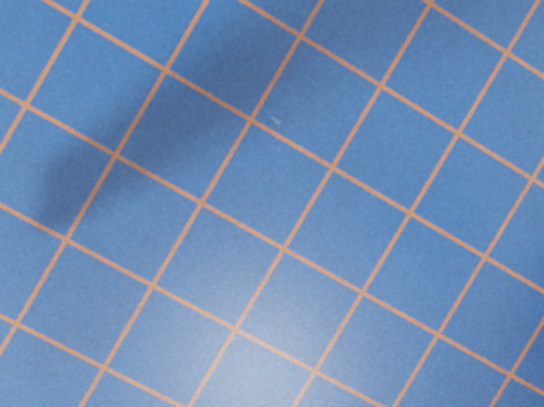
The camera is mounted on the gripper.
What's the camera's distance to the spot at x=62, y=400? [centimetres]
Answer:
About 14.4 cm.
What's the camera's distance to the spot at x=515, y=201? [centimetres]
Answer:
About 14.6 cm.
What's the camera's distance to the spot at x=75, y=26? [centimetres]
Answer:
About 13.0 cm.
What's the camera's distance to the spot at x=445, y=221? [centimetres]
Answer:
About 14.6 cm.
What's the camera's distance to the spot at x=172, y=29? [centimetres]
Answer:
About 13.2 cm.
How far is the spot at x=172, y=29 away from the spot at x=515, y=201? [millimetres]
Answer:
~74 mm
